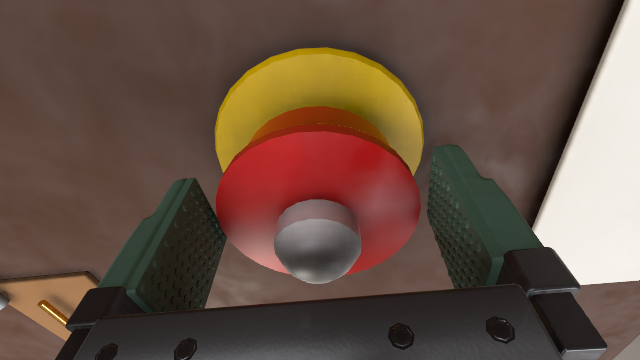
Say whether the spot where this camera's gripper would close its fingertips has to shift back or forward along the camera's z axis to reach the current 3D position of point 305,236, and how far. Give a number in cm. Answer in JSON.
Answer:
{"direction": "back", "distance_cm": 2.6}

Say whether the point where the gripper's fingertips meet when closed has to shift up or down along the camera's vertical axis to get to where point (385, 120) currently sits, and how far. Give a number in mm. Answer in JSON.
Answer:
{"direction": "up", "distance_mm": 37}

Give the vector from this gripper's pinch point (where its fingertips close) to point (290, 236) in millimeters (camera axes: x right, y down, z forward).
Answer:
(-9, 13, -24)

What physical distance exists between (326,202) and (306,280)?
30 millimetres

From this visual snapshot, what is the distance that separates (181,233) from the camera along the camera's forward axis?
0.358ft

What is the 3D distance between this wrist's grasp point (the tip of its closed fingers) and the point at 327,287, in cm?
16.2

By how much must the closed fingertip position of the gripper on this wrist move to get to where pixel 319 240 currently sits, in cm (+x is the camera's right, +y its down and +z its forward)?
(0.1, 1.3, -2.7)

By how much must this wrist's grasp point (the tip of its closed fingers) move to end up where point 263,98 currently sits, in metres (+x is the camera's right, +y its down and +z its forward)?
(-0.025, -0.046, 0.012)

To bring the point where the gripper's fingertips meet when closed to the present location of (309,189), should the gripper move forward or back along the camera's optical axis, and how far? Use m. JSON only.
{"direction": "back", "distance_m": 0.018}

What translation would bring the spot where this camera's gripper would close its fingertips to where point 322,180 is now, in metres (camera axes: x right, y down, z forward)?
(0.002, -0.007, -0.020)

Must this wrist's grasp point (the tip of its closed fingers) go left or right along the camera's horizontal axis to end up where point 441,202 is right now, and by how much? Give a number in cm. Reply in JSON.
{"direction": "right", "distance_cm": 4.5}

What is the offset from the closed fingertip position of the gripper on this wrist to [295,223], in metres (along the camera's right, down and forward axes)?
(-0.007, 0.008, -0.024)

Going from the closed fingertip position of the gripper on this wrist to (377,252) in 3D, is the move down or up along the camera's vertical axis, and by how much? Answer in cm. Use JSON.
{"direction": "down", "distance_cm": 2.6}

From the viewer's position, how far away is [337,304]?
0.210 feet

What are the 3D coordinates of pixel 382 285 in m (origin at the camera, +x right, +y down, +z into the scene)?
(0.055, 0.092, 0.264)

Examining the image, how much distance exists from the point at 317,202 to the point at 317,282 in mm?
30

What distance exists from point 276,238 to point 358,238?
0.031m

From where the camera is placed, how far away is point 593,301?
279mm

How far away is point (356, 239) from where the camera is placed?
11.1 cm

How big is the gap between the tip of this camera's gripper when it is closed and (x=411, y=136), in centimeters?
6.2
